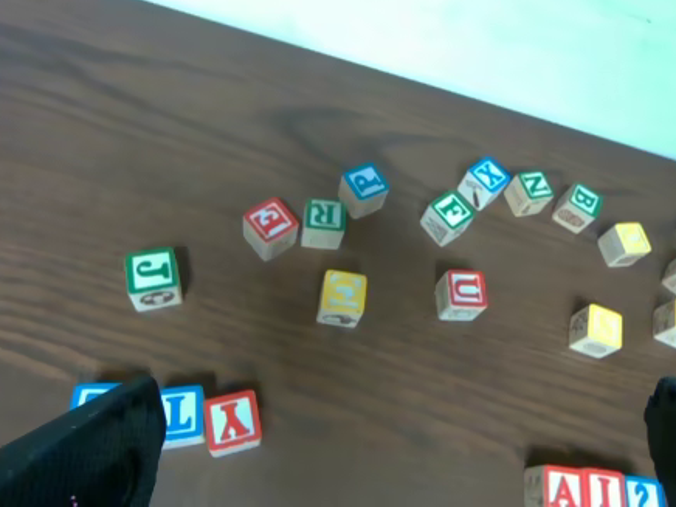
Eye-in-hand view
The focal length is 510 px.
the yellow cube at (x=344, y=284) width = 3.2 cm
